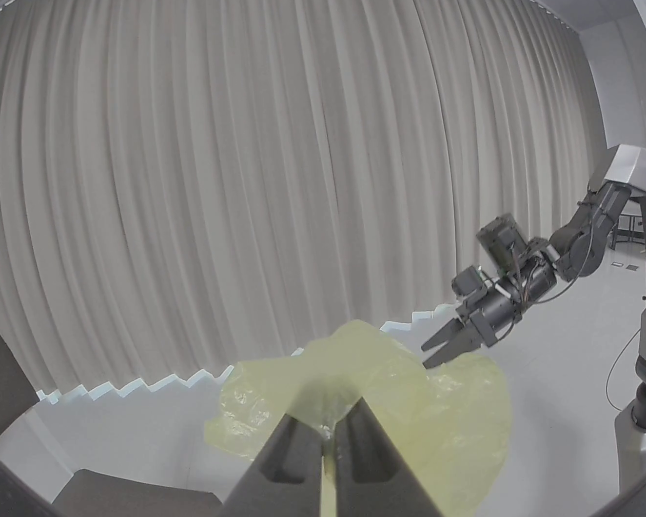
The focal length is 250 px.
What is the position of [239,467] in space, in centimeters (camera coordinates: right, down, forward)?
(-30.5, 76.4, 73.6)

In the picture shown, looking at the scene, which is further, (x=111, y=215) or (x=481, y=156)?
(x=481, y=156)

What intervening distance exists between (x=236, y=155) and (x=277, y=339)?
0.954 metres

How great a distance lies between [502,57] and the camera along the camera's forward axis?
1.267 m

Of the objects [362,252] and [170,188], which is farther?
[362,252]

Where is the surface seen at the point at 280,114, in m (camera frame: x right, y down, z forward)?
(-0.210, -0.703, 1.121)

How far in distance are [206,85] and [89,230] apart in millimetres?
948

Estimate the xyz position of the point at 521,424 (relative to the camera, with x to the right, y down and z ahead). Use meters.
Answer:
(0.733, 0.615, 0.676)

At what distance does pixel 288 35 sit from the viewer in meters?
1.038

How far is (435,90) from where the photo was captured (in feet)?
4.197

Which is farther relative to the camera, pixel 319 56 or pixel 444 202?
pixel 444 202

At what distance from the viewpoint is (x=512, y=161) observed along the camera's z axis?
4.926 ft

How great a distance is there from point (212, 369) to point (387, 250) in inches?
47.27

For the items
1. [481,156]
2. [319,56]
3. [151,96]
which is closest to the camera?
[151,96]

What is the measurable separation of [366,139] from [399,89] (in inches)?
15.14

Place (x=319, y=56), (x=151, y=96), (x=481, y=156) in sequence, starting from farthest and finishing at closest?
(x=481, y=156) → (x=319, y=56) → (x=151, y=96)

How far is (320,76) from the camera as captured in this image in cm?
114.2

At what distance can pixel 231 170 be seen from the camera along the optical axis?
1.134m

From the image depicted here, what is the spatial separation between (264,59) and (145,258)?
1.161 m

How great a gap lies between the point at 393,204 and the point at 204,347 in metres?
1.295

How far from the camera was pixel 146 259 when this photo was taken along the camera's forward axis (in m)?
1.088

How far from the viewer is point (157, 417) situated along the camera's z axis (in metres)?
0.984

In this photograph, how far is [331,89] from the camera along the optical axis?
3.816 feet
